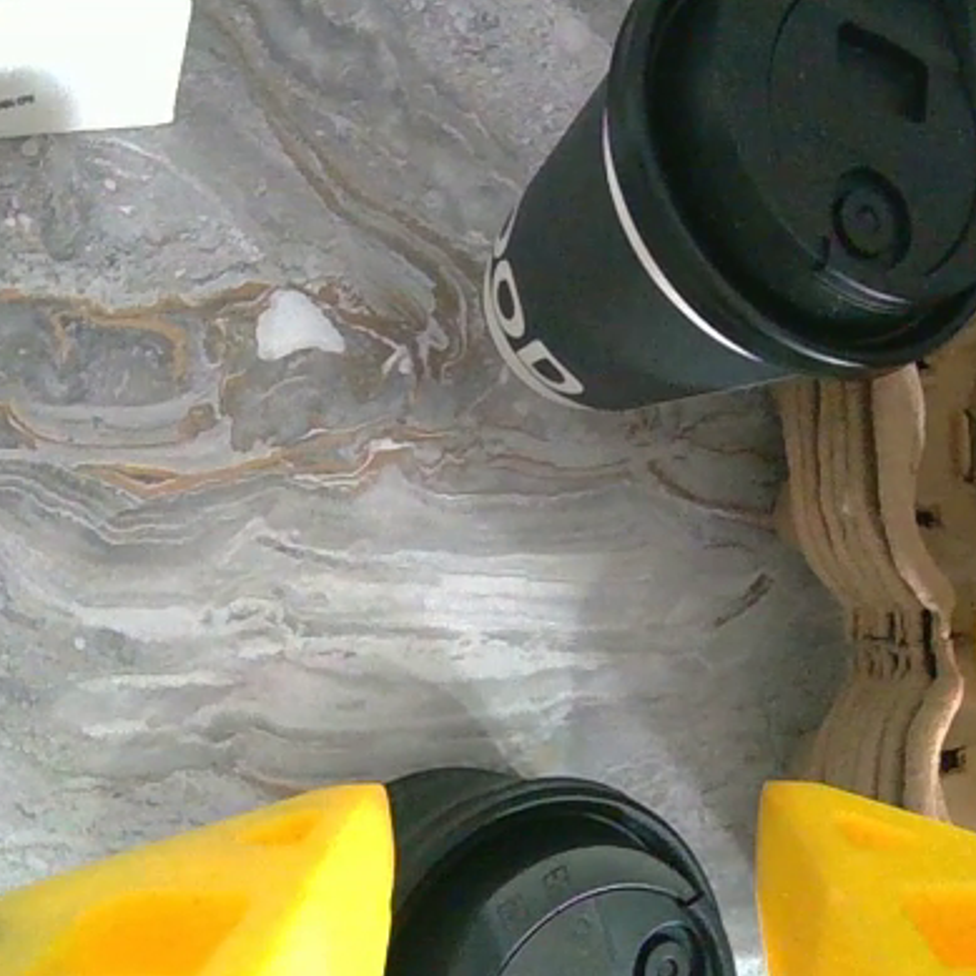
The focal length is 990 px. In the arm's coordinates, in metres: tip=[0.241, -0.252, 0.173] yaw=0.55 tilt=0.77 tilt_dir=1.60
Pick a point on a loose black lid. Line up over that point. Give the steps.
Loose black lid: pixel (548, 947)
Going straight down, the gripper lands at: (282, 742)
Gap right in the image ≈ 0.038 m
Gap up in the image ≈ -0.034 m
Image right, in the arm's axes = (cos(yaw), sin(yaw)) = (cos(0.55), sin(0.55)) = (0.853, 0.523)
Image up, in the arm's axes = (-sin(yaw), cos(yaw)) = (-0.523, 0.853)
Move = gap right × image right + gap up × image up = 0.038 × (0.853, 0.523) + (-0.034) × (-0.523, 0.853) = (0.050, -0.009) m
New position = tip + move = (0.241, -0.252) + (0.050, -0.009) = (0.291, -0.261) m
Distance to move = √(0.050² + (-0.009)²) = 0.051 m
Lined up before the move (within 0.02 m)? 0.051 ≥ 0.02, so no
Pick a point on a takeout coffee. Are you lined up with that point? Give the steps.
Takeout coffee: pixel (799, 144)
Going straight down, the gripper lands at: (282, 742)
Gap right in the image ≈ 0.057 m
Gap up in the image ≈ 0.101 m
Image right, in the arm's axes = (cos(yaw), sin(yaw)) = (cos(0.55), sin(0.55)) = (0.853, 0.523)
Image up, in the arm's axes = (-sin(yaw), cos(yaw)) = (-0.523, 0.853)
Move = gap right × image right + gap up × image up = 0.057 × (0.853, 0.523) + 0.101 × (-0.523, 0.853) = (-0.004, 0.116) m
New position = tip + move = (0.241, -0.252) + (-0.004, 0.116) = (0.237, -0.136) m
Distance to move = √((-0.004)² + 0.116²) = 0.116 m
Lined up (within 0.02 m)? 0.116 ≥ 0.02, so no
